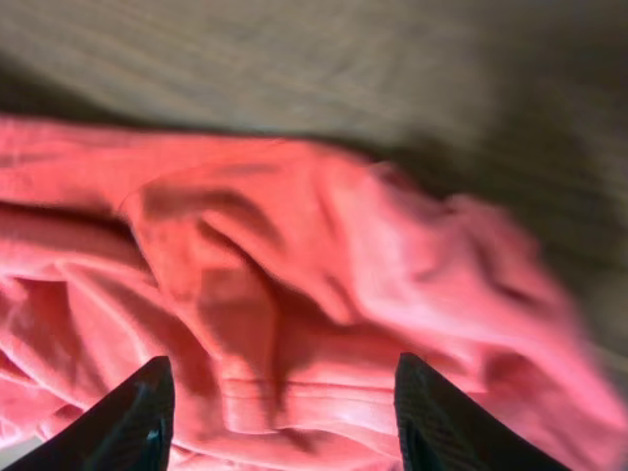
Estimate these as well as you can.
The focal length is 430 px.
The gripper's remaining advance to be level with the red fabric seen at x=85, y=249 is 108 mm.
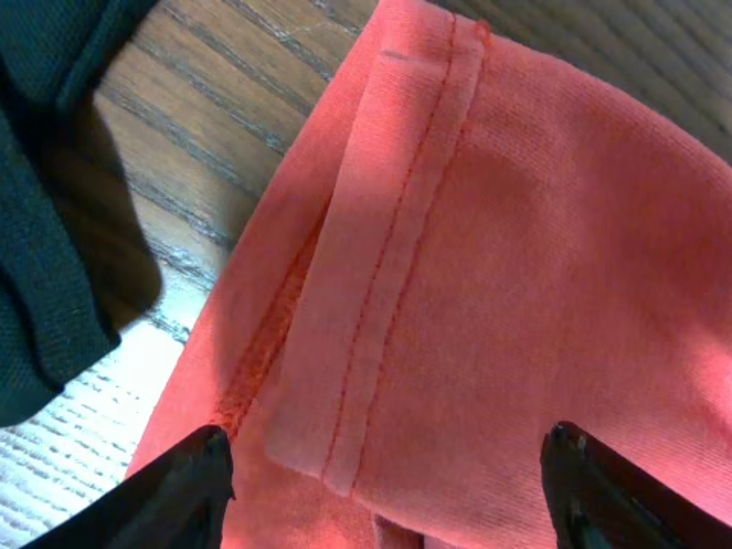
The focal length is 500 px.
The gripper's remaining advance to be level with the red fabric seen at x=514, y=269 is 24 mm.
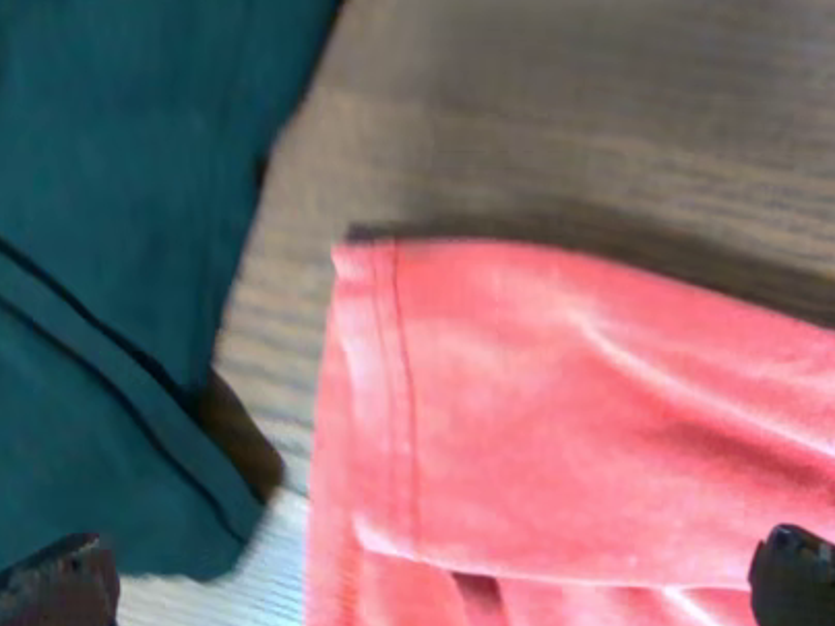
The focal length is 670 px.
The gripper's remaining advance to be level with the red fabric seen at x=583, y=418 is 93 mm.
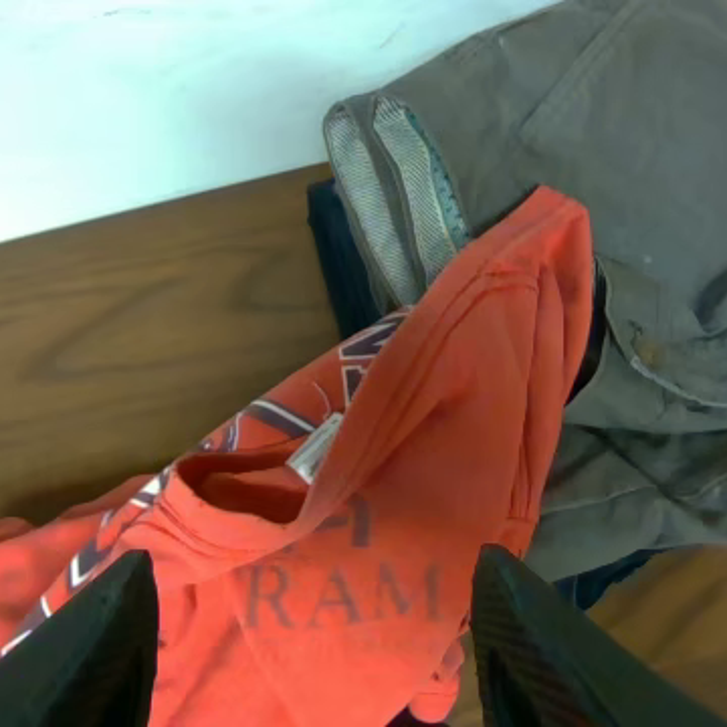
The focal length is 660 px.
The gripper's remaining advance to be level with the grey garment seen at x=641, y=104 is 263 mm.
